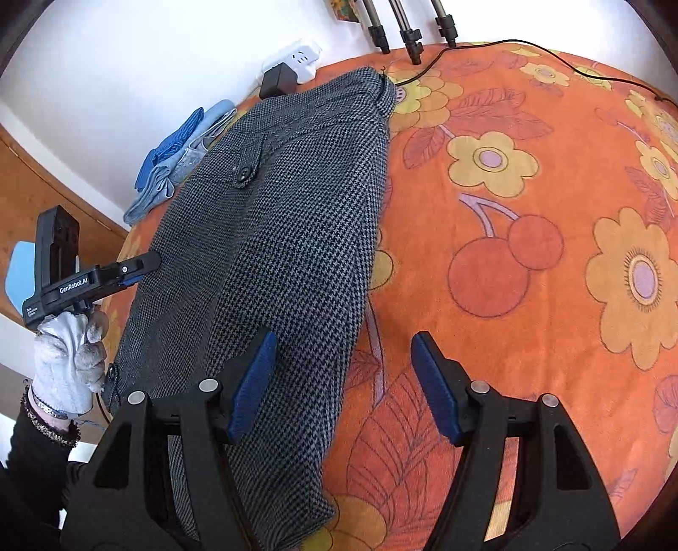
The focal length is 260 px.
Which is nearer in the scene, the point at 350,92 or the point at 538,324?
the point at 538,324

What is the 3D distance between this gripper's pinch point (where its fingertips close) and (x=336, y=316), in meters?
0.02

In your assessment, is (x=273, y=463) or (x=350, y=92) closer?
(x=273, y=463)

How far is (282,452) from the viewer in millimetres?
93

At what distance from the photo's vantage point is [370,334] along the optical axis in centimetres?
13.8

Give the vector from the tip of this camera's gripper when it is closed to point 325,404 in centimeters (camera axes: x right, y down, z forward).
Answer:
(-0.8, 2.4, -2.4)

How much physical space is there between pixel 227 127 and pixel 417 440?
1.704 ft

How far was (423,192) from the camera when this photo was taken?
16.4 cm

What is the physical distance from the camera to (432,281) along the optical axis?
0.14 metres

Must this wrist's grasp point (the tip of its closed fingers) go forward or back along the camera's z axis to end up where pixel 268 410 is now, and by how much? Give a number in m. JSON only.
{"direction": "back", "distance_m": 0.026}

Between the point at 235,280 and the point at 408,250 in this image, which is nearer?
the point at 235,280

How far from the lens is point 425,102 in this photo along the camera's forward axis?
0.21 m

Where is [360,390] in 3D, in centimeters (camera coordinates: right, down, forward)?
(1.0, 6.4, 12.6)

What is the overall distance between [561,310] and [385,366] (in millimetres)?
100

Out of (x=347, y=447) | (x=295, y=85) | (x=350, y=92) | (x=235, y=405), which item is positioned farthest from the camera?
(x=295, y=85)

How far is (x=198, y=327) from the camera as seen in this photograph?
0.16m

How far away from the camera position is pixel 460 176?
157 mm

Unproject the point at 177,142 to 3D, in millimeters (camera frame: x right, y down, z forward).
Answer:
(-264, -203, 327)

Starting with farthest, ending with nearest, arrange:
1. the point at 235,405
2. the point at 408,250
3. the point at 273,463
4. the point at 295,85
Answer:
the point at 295,85, the point at 408,250, the point at 273,463, the point at 235,405

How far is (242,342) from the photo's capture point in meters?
0.12

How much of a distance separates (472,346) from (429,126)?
17.6 cm

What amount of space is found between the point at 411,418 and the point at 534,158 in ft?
0.62

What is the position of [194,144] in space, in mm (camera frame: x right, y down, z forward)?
(-241, -202, 345)

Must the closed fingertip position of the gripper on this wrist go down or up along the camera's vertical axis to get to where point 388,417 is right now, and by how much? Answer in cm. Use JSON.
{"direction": "down", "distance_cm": 3.8}

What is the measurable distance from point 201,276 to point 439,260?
0.17 m

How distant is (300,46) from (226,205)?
27.7cm

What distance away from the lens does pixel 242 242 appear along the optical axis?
14.0 cm
